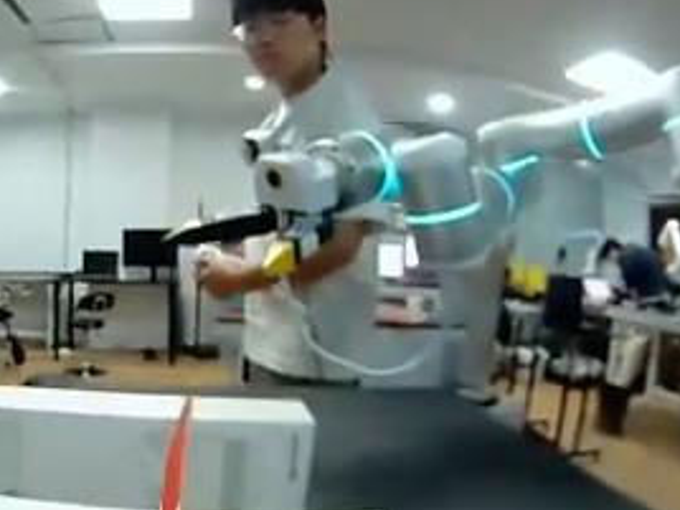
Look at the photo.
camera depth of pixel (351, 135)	0.74 meters
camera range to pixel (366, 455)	0.63 meters
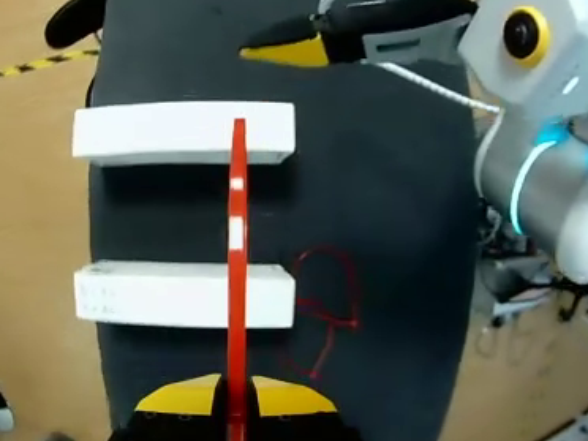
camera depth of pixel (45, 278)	1.10 meters
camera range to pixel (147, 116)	0.36 meters
